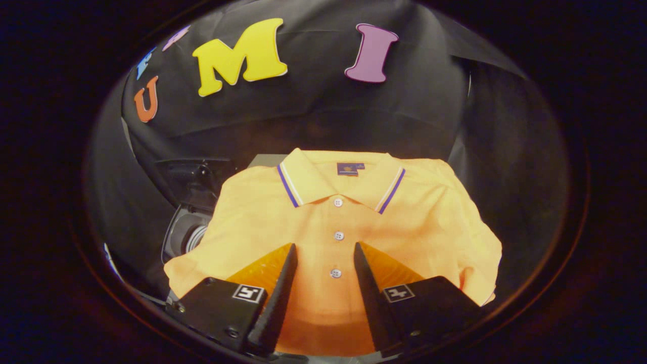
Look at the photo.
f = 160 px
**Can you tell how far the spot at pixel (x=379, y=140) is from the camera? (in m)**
about 0.630 meters

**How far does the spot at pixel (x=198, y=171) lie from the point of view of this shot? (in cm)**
about 29.3 centimeters

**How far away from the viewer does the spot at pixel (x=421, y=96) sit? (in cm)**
about 41.7 centimeters

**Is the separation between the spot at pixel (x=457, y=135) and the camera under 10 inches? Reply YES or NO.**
NO

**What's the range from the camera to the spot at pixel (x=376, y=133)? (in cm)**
about 60.3 centimeters

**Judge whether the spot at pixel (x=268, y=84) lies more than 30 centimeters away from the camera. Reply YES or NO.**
YES

